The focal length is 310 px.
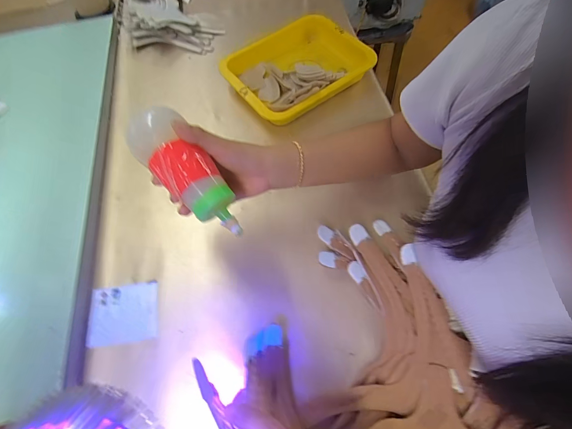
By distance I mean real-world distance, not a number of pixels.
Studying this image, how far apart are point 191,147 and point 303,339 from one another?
10.77 inches

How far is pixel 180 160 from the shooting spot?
29.4cm

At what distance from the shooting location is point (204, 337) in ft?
1.347

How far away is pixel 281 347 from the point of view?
1.216 feet

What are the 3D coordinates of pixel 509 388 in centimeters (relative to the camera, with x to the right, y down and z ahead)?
(17.8, 13.9, 26.2)

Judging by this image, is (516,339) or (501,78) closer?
(501,78)

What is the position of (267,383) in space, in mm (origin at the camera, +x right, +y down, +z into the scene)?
(-21, 188, 356)

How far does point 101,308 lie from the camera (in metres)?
0.418

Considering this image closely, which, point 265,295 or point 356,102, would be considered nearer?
point 265,295

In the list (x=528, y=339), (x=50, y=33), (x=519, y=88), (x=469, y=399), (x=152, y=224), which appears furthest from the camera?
(x=50, y=33)

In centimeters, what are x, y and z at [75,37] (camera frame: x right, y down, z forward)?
(-45.1, -37.8, 62.2)

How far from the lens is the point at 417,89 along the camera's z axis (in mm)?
298

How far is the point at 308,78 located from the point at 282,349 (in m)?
0.449

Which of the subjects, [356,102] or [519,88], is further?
[356,102]

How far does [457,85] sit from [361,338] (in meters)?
0.309

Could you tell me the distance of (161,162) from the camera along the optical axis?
299 millimetres

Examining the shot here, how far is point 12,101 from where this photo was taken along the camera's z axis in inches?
22.39

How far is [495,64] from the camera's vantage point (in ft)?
0.691

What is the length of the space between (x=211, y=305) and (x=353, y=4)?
89.1cm

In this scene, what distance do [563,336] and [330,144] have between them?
0.944 ft

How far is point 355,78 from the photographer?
54.2 centimetres

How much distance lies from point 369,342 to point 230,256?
215 millimetres

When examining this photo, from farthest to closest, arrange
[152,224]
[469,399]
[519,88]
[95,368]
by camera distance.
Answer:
[152,224] → [95,368] → [469,399] → [519,88]
